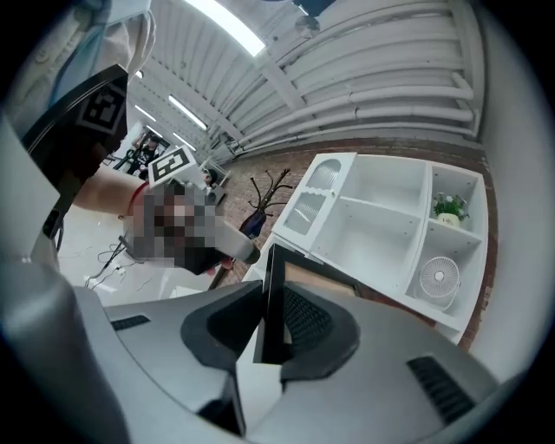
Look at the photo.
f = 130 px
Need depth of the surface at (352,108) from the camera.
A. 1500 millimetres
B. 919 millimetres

B

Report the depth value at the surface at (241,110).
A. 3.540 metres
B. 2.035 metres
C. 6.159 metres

B

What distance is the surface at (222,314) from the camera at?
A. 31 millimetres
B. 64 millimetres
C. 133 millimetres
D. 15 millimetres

B

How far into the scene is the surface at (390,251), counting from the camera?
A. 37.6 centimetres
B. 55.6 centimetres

B

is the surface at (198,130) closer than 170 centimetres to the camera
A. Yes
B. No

B

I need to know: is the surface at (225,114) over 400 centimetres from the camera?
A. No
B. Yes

A

